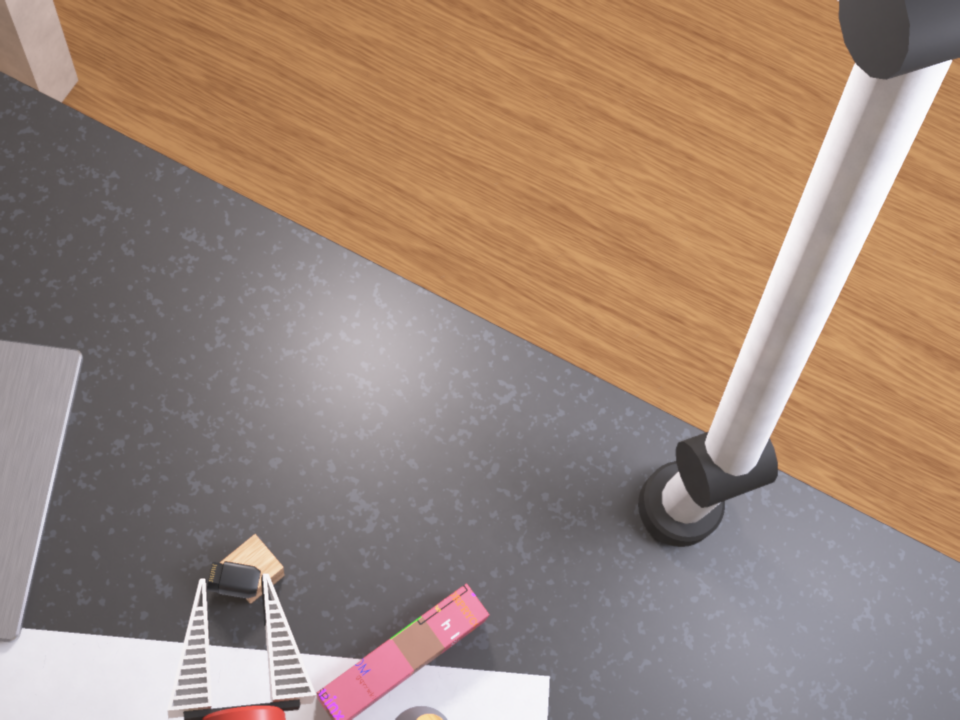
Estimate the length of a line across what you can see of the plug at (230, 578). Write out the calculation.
Physical size ≈ 4.0 cm
Edge pixels: (210, 575), (258, 583)
Size in the image = √((258 - 210)² + (583 - 575)²) = 49 px
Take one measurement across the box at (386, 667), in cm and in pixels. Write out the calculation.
Physical size ≈ 18.1 cm
Edge pixels: (326, 711), (478, 601)
Size in the image = √((478 - 326)² + (711 - 601)²) = 188 px
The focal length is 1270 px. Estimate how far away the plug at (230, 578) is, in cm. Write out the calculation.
Distance = focal length × physical size / size in the image = 1270 × 4.0 / 49 = 103.7 cm
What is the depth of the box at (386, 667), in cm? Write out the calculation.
Distance = focal length × physical size / size in the image = 1270 × 18.1 / 188 = 122.3 cm
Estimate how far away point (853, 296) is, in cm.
244.5
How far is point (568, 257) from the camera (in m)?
2.403
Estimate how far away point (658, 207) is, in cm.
246.4
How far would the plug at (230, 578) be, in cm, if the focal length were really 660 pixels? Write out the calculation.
Distance = focal length × physical size / size in the image = 660 × 4.0 / 49 = 53.9 cm
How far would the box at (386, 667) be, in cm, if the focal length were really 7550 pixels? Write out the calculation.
Distance = focal length × physical size / size in the image = 7550 × 18.1 / 188 = 726.9 cm
